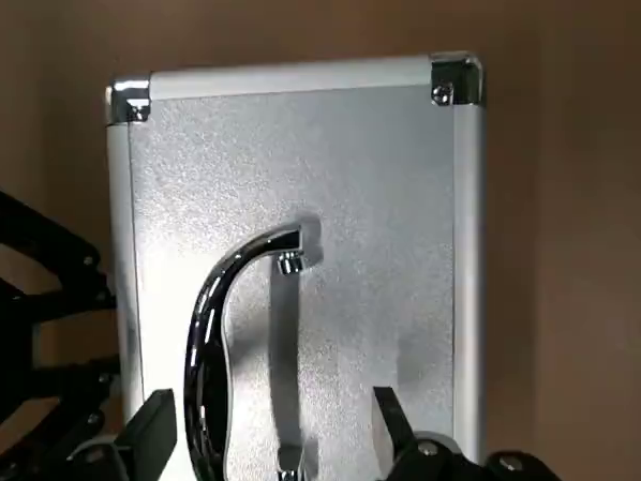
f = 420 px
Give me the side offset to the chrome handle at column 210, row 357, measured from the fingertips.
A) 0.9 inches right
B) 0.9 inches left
B
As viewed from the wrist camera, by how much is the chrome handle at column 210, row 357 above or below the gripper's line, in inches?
0.7 inches up
